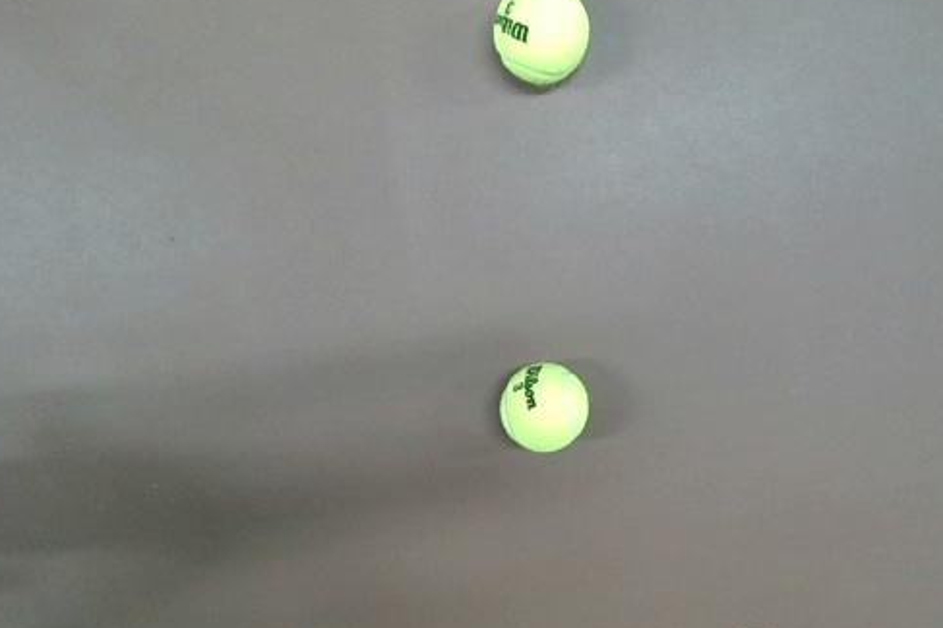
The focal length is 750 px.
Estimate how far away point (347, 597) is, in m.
0.658
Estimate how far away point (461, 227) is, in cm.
59.3
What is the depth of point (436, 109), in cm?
57.4
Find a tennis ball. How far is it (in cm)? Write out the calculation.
Location: (543, 30)
Edge pixels: (494, 31), (589, 31)
Size in the image = 589 − 494 = 95 px
Real size ≈ 6.6 cm
Distance from the camera = focal length × real size / size in the image = 750 × 6.6 / 95 = 52.1 cm
